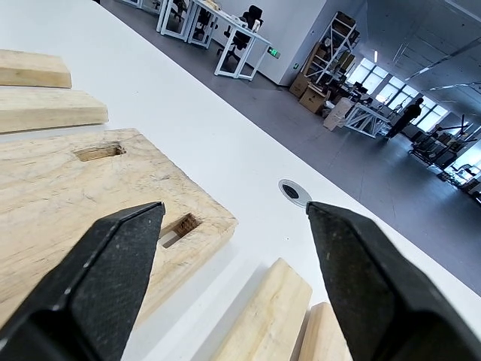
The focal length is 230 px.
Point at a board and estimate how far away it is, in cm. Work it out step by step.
Pixel: (263, 335)
Opposite edges: (245, 308), (296, 340)
Span in pixels = √((296 − 245)² + (340 − 308)²) = 60 px
Real span ≈ 3.7 cm
Distance = focal length × real span ÷ span in pixels = 230 × 3.7 ÷ 60 = 14.2 cm
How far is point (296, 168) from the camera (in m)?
0.401
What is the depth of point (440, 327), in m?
0.045
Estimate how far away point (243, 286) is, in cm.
18.1
